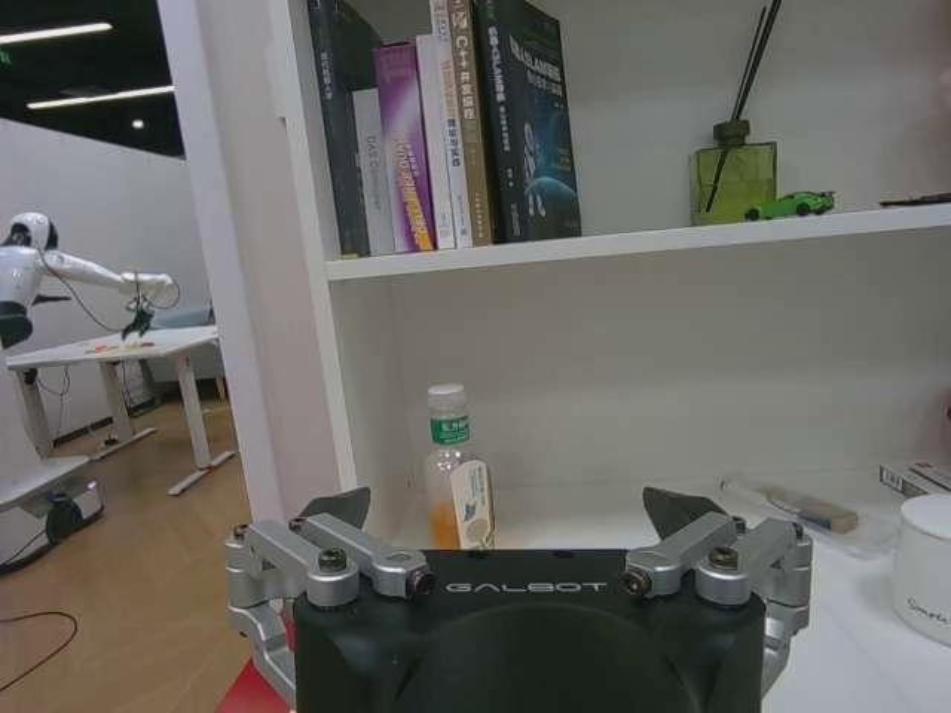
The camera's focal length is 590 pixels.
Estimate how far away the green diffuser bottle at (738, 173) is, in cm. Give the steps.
Real size ~ 9.6 cm
Opposite edges: (691, 173), (776, 173)
Size in pixels = 776 - 691 = 85 px
Depth = focal length * real size / size in pixels = 590 * 9.6 / 85 = 66.6 cm
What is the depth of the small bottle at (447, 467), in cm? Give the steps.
Real size ~ 6.6 cm
Opposite edges: (425, 471), (485, 463)
Size in pixels = sqrt((485 - 425)**2 + (471 - 463)**2) = 61 px
Depth = focal length * real size / size in pixels = 590 * 6.6 / 61 = 63.8 cm
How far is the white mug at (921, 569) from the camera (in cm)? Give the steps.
Real size ~ 10.9 cm
Opposite edges: (921, 496), (921, 632)
Size in pixels = 632 - 496 = 136 px
Depth = focal length * real size / size in pixels = 590 * 10.9 / 136 = 47.3 cm
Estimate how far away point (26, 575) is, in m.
2.306
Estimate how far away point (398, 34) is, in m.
0.690
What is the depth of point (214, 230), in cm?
78.9
